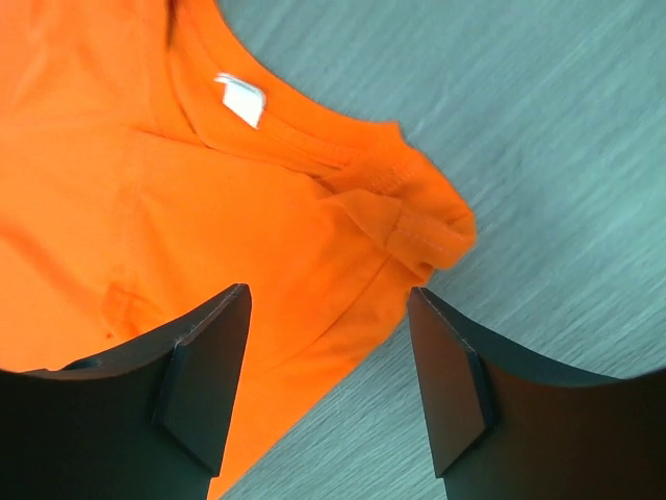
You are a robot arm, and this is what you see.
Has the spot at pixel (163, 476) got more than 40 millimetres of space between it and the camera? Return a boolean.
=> True
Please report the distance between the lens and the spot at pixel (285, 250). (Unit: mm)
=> 237 millimetres
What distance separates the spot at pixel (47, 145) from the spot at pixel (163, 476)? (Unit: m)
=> 0.310 metres
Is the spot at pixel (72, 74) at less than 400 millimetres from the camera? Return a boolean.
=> True
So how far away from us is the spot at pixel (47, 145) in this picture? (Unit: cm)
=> 30.0 centimetres
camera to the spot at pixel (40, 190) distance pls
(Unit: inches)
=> 12.0 inches
